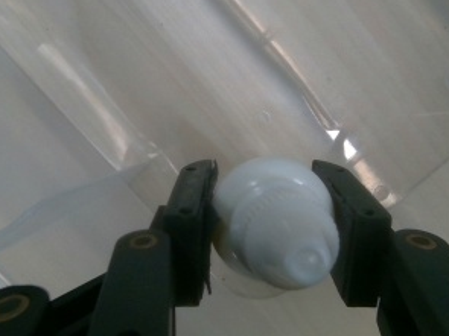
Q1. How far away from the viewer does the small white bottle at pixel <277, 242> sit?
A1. 6.7 cm

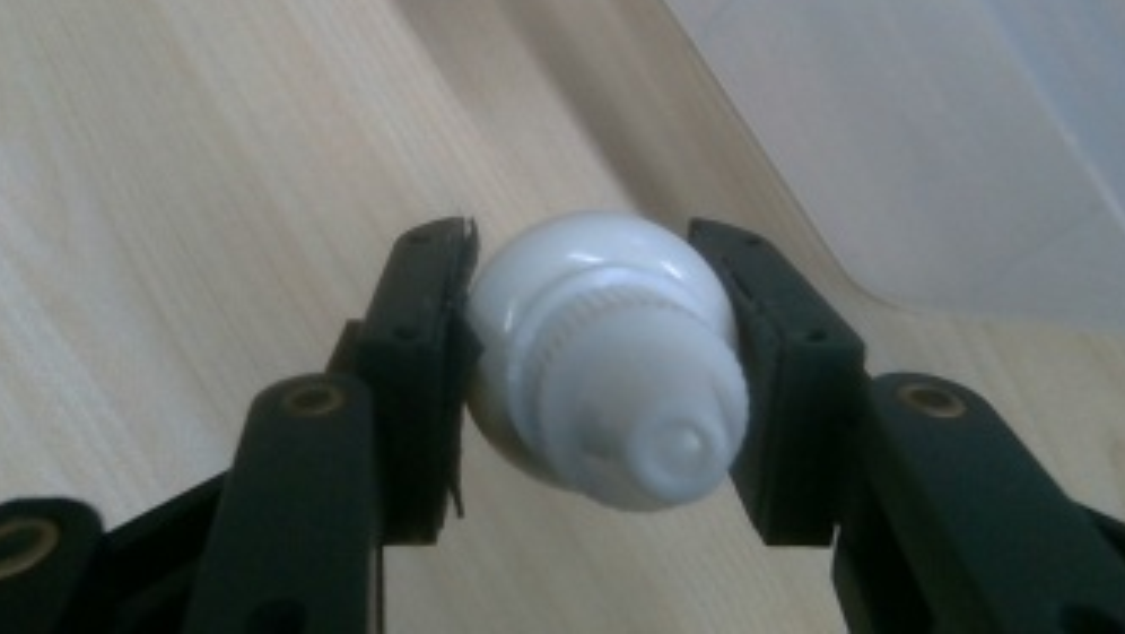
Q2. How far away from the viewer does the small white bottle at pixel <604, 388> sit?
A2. 6.8 cm

